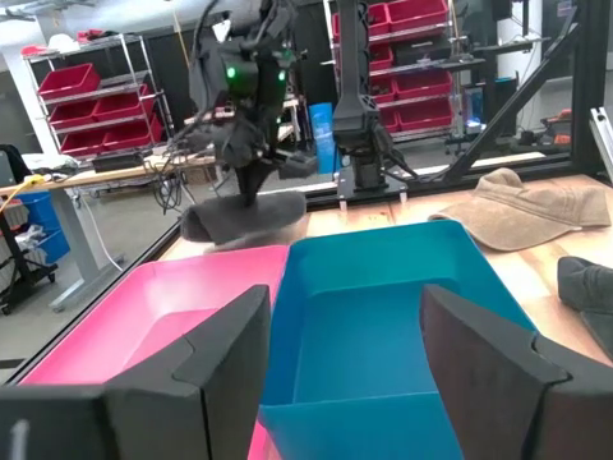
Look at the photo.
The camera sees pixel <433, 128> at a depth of 3518 millimetres.
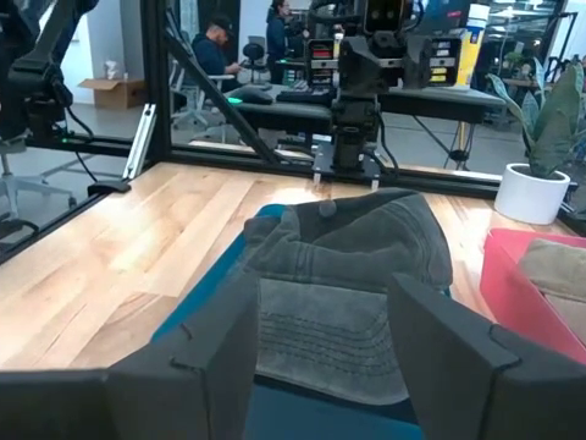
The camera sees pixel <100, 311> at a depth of 357 millimetres.
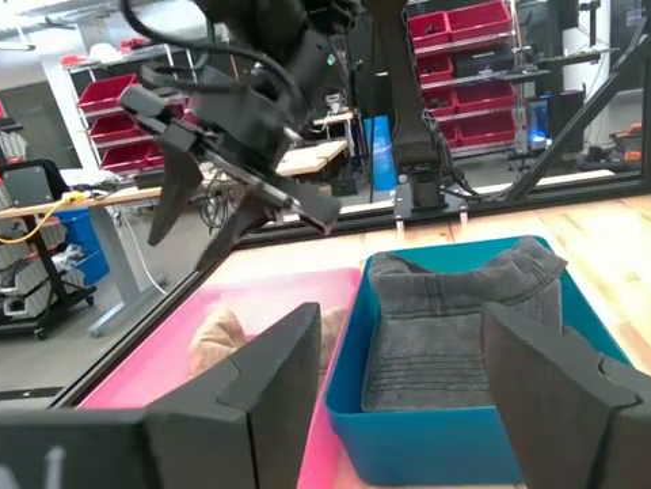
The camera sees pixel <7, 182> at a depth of 2446 millimetres.
